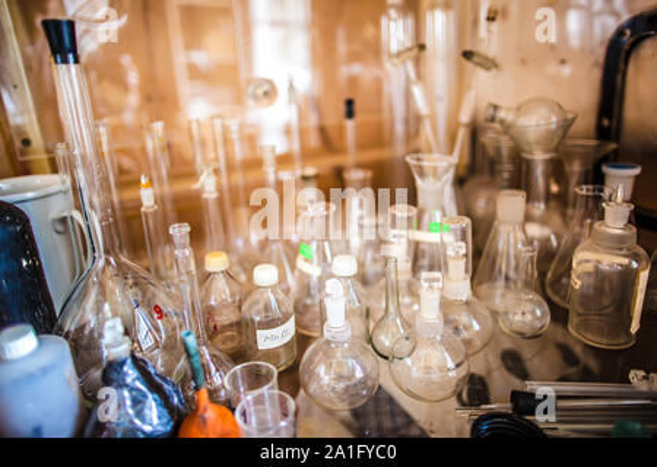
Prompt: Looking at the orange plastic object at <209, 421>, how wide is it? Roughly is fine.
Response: around 4 centimetres

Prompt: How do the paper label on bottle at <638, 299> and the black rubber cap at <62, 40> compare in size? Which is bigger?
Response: the paper label on bottle

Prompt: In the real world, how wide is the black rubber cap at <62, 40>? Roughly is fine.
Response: around 2 centimetres

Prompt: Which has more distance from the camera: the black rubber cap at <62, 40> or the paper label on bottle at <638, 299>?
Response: the paper label on bottle

